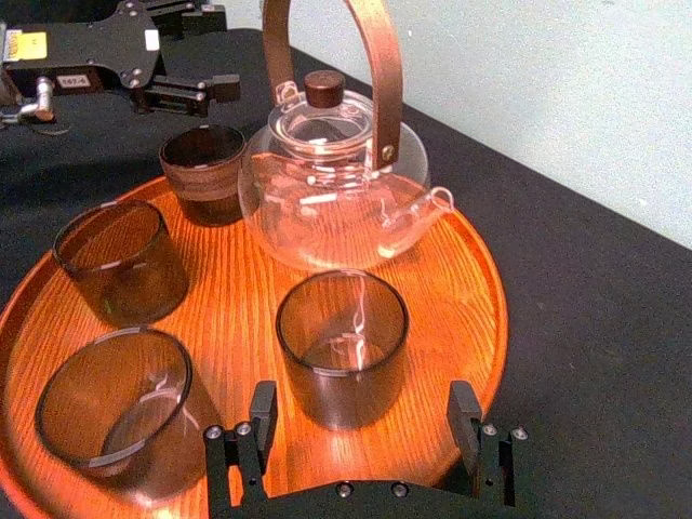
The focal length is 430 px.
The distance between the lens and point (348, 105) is 28.0 cm.
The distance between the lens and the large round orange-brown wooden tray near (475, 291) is 29.4 cm.
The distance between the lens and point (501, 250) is 32.8 cm.
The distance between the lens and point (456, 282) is 30.1 cm.
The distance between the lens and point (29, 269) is 33.5 cm.
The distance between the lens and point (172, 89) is 29.6 cm.
